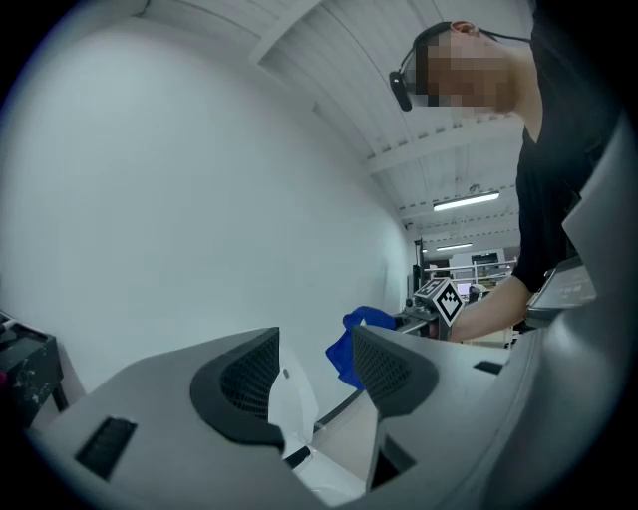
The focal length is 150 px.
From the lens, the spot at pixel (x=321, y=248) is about 0.832 m away.
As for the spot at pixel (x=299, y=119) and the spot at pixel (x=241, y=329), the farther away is the spot at pixel (x=299, y=119).
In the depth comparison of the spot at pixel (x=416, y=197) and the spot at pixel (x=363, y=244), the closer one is the spot at pixel (x=363, y=244).
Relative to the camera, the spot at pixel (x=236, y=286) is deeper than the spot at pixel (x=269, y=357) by 0.373 m.
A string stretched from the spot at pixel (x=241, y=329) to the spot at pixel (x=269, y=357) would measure 0.454 m.
